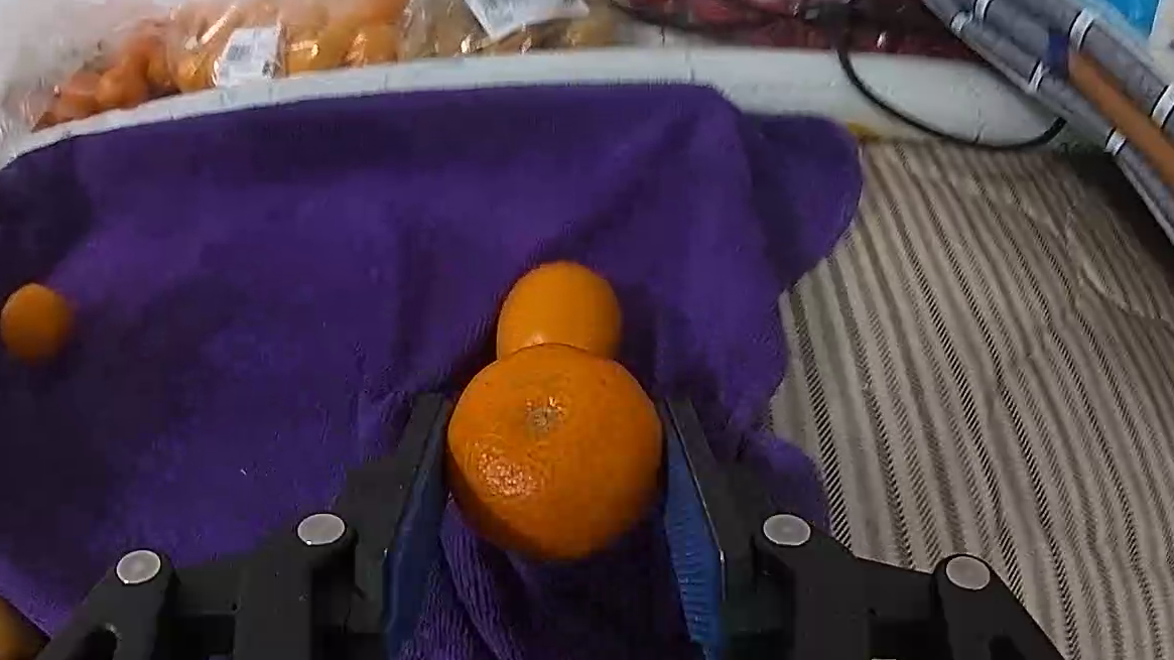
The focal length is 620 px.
<question>Locate a lone orange and estimate the distance from the camera (inches).</question>
<answer>(35, 322), 7 inches</answer>
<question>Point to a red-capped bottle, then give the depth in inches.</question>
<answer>I can't tell, because I don't see any red-capped bottle.</answer>
